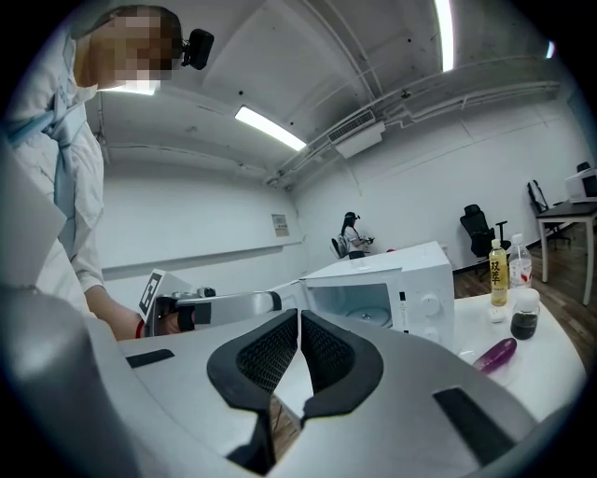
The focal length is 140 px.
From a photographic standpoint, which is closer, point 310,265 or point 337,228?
point 337,228

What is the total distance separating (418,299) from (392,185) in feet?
9.318

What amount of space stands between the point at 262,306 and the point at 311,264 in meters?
3.654

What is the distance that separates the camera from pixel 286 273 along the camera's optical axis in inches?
124.33

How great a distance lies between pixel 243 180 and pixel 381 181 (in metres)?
2.845

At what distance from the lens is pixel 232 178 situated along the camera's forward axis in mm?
2626

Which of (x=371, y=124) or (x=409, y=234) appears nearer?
(x=371, y=124)

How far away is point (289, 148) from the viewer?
2.586 meters

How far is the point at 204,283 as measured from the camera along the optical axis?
1.882 meters

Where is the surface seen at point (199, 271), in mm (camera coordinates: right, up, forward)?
(-1528, -443, 1866)

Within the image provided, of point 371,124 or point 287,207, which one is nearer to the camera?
point 371,124

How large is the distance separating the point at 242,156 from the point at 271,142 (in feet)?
2.053

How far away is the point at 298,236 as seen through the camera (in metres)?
3.739

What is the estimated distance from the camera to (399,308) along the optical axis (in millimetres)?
268

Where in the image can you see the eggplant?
[494, 355]

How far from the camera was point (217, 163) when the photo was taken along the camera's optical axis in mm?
2212

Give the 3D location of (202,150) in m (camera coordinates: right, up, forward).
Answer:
(-1.546, 1.464, 1.765)

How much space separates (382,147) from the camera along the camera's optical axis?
2268 mm
